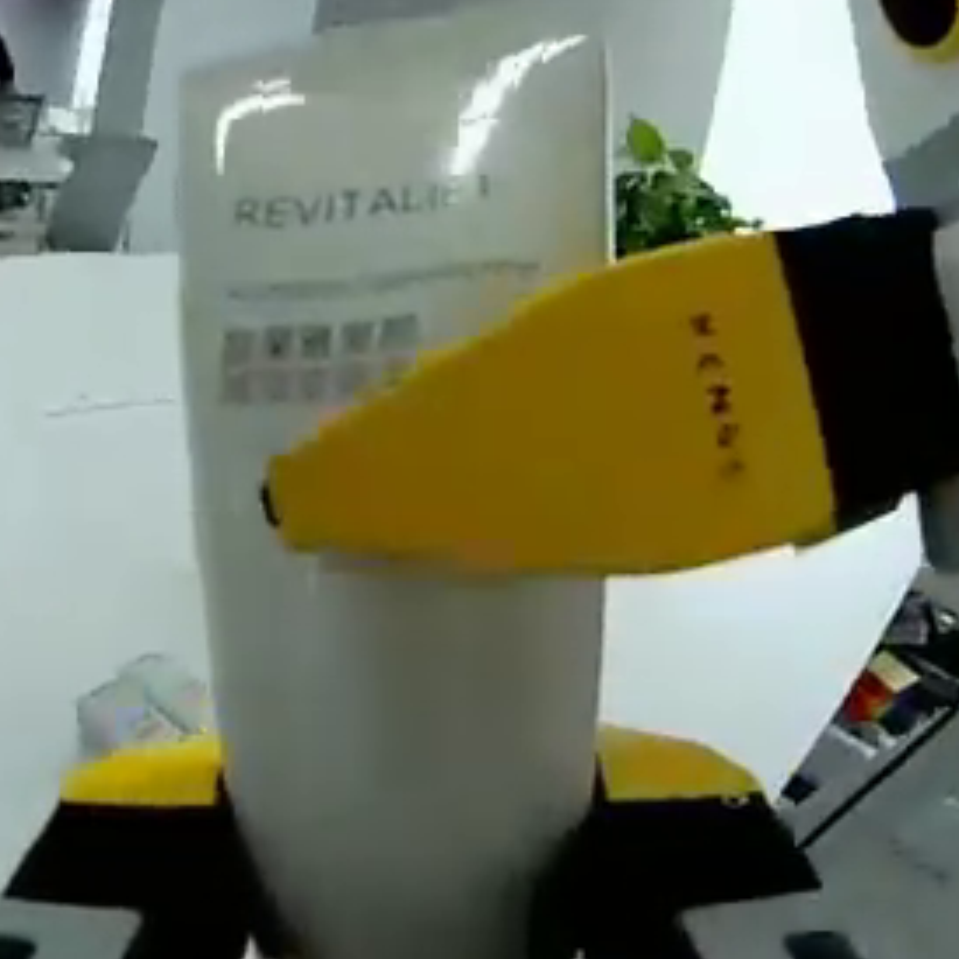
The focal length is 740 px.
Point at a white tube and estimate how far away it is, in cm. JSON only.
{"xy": [383, 180], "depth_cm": 7.2}
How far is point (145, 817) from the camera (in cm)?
7.8
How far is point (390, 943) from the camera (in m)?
0.072
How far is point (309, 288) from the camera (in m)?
0.072
